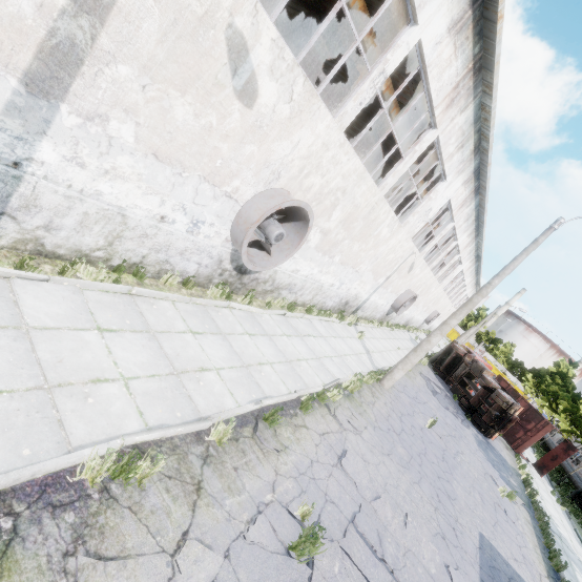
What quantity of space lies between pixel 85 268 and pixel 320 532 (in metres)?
6.08

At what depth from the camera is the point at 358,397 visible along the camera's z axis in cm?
1090

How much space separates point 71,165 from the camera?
17.2 ft

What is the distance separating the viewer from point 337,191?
9.92m

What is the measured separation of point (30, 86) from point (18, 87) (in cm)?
13

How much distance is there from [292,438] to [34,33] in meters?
7.15

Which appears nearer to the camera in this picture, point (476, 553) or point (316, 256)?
point (476, 553)

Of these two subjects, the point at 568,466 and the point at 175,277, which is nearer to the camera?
the point at 175,277

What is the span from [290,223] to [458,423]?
15.3 metres

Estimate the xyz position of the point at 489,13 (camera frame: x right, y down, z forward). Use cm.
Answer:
(491, -687, 814)

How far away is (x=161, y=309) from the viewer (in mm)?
7181

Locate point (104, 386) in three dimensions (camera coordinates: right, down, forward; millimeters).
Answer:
(-2587, 1330, 4807)

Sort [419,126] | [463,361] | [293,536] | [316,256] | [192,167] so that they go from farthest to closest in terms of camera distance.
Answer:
[463,361] → [419,126] → [316,256] → [192,167] → [293,536]

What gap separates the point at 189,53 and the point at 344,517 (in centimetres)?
806

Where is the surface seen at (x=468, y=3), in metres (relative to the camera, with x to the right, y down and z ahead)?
(4.16, -6.73, 7.74)

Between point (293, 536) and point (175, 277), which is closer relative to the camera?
point (293, 536)

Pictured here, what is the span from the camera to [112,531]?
352 centimetres

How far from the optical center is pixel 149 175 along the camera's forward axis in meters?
6.09

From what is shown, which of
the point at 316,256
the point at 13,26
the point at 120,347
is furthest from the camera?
the point at 316,256

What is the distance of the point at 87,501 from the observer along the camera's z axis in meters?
3.58

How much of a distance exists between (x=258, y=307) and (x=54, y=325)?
6.47 metres

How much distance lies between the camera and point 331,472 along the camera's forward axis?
6791mm

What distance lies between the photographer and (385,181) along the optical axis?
37.6 feet
